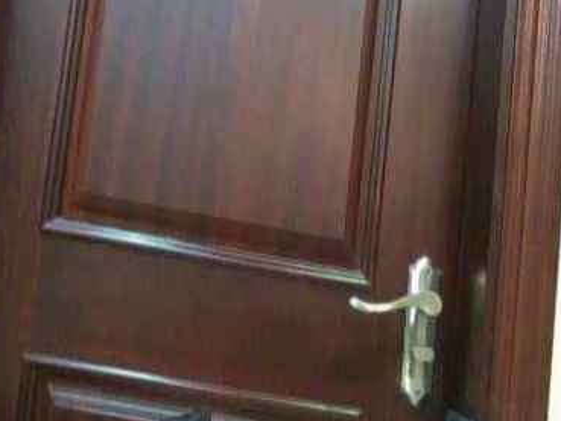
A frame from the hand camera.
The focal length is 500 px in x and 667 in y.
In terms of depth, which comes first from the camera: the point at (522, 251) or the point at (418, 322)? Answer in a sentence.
That's the point at (522, 251).
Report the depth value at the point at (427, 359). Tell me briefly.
Depth: 24.8 inches.
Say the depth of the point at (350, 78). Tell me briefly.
Somewhere near 27.2 inches.
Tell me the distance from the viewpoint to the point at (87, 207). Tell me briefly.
Close to 26.6 inches.
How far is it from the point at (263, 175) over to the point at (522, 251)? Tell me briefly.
Straight line: 13.1 inches.
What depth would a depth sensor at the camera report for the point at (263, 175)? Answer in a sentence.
I'd say 26.6 inches.
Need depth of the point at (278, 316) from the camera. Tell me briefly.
25.7 inches or so.
